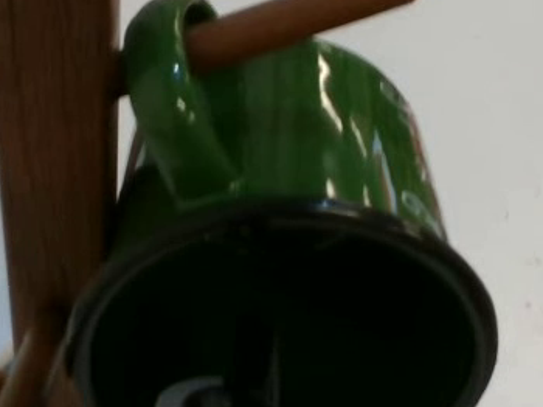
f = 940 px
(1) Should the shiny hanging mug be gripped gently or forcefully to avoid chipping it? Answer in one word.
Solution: Gently
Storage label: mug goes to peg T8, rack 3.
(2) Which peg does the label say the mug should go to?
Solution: The label says the mug should go to peg T8.
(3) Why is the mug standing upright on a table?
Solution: It isn't; it's hanging from a peg.
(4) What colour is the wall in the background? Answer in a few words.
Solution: Whitish or pale grey.
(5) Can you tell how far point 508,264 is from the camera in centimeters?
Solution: 52.1 centimeters
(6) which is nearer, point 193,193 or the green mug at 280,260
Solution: Point 193,193
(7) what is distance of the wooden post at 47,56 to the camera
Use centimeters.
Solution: 17.2 centimeters
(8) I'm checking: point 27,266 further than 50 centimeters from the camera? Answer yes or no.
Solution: No
